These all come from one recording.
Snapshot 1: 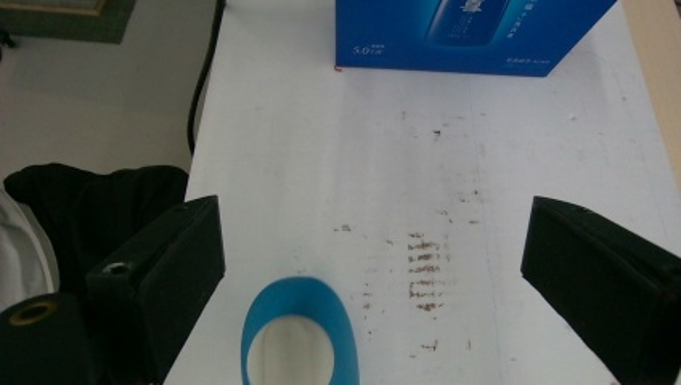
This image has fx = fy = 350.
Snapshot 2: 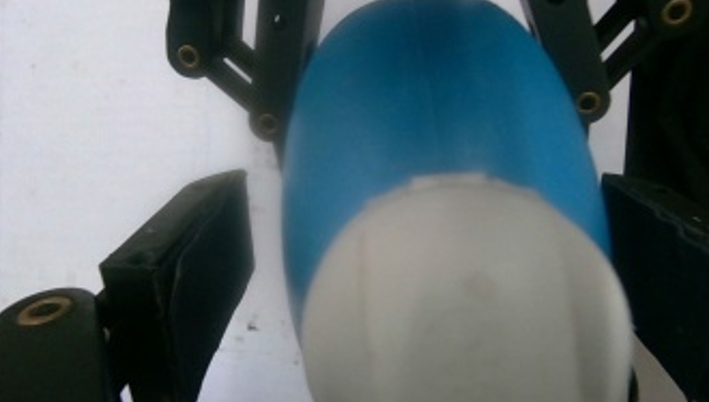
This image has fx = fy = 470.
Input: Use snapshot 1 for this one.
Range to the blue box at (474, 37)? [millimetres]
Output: 351
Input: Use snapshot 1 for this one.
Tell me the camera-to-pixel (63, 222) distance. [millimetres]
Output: 421
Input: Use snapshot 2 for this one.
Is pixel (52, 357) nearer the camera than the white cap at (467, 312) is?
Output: nope
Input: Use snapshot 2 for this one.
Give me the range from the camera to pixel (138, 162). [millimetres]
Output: 368
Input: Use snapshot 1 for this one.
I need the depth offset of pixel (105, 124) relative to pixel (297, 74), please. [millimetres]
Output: 718
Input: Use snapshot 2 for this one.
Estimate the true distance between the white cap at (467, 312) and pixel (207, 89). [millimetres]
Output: 346
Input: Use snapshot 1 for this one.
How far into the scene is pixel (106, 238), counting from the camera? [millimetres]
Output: 428
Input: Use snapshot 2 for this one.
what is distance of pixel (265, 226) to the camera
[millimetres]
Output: 355
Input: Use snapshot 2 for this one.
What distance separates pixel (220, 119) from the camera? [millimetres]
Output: 354
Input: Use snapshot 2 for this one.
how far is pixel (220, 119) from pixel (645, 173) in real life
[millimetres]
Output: 376
